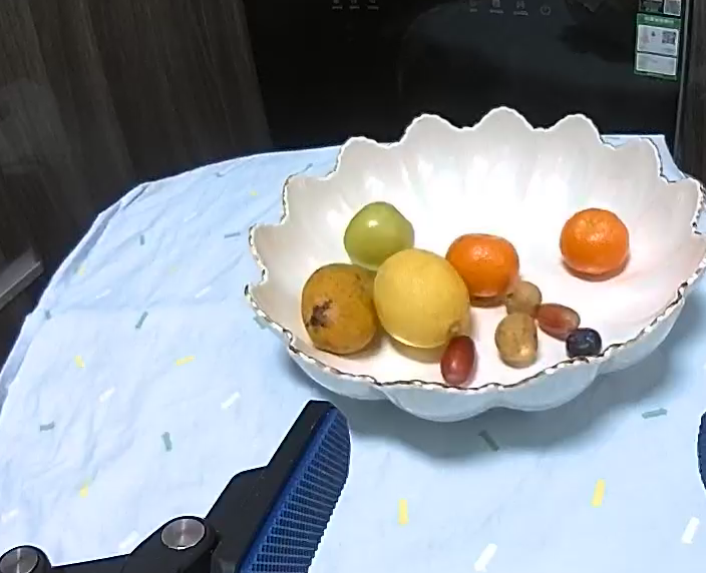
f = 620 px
Operator: Say whether the surface at <120, 34> is located less than 100 cm from the camera that shot this.
Robot: Yes
Operator: So how far is the surface at <248, 18> from the surface at <96, 39>?
Robot: 22.8 cm
Operator: how far away is the surface at <366, 18> from the camera in this shot
Robot: 69.6 cm
Operator: Work out how far the surface at <648, 208> is from the surface at <51, 487>.
Robot: 42.9 cm
